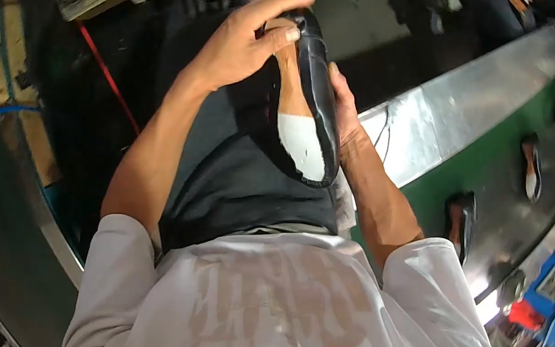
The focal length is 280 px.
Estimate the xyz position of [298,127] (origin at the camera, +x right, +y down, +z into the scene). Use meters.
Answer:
(0.029, -0.062, 0.375)

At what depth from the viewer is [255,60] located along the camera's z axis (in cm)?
29.8

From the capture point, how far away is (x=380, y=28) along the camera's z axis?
1.281 m

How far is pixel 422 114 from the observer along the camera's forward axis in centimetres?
67.0

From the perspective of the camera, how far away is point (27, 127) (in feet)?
1.887

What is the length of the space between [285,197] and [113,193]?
0.893 ft

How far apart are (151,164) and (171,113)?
7.0 centimetres

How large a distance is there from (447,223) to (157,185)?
33.44 inches

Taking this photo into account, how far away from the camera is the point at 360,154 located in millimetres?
445

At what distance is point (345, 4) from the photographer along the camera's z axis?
4.038ft

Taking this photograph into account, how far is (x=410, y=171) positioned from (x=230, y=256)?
542 mm

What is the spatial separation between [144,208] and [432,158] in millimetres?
713

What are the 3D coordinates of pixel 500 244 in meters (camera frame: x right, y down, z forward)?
(0.989, 0.365, 0.937)

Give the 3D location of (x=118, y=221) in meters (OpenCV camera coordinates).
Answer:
(-0.205, 0.068, 0.321)

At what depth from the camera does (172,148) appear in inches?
13.22

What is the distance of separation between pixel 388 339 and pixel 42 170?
34.52 inches

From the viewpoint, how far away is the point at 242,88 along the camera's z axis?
48.7cm

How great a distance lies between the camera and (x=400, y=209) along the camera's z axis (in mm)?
413
